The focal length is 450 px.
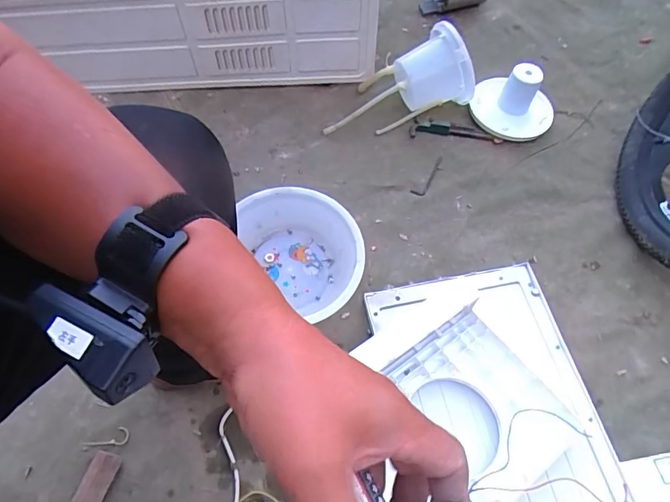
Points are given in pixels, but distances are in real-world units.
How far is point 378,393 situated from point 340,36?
34.41 inches

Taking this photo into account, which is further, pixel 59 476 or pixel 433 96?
pixel 433 96

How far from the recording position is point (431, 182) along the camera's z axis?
873 millimetres

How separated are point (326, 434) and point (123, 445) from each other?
1.962ft

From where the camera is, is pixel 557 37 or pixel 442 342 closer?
pixel 442 342

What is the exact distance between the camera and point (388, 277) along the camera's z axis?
79.9 centimetres

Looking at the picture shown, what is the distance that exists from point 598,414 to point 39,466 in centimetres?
82.0

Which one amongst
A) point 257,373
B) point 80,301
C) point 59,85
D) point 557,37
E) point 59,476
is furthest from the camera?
point 557,37

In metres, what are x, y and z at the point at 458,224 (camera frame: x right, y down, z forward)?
(0.234, -0.049, 0.841)

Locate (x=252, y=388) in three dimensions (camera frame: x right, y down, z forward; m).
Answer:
(-0.037, 0.062, 0.201)

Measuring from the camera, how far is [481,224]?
835 millimetres

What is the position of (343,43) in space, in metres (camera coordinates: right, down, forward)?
(0.019, -0.434, 0.931)

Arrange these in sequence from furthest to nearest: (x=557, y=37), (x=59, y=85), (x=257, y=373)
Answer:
(x=557, y=37) → (x=59, y=85) → (x=257, y=373)

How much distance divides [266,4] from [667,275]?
89.8 cm

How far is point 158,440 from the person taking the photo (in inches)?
26.13

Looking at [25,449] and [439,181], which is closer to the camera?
[25,449]

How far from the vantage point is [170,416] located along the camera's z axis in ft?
2.23

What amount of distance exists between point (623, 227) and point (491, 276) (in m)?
0.29

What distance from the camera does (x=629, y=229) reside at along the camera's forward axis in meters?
0.81

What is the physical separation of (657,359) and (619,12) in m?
0.79

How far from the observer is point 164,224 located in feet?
0.75

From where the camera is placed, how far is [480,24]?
3.426 ft

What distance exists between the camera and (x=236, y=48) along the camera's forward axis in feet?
3.19
